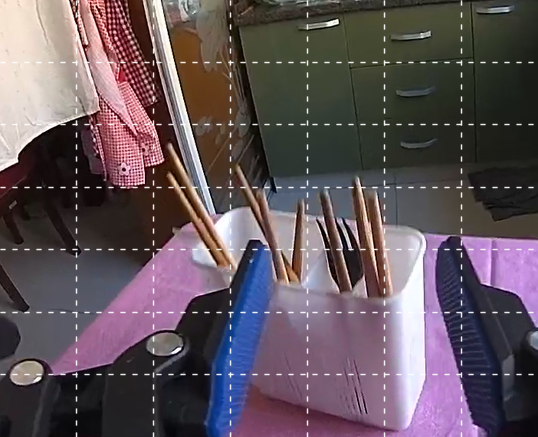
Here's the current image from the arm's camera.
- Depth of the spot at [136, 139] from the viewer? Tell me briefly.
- 1.29 meters or so.
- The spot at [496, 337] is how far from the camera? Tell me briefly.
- Maybe 0.08 meters.
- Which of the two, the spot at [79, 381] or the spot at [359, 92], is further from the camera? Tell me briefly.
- The spot at [359, 92], by depth.
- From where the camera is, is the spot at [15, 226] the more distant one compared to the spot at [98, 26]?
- Yep
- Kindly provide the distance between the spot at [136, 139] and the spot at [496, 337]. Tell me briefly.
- Somewhere around 1.30 meters.
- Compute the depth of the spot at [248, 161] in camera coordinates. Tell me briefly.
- Close to 1.86 meters.
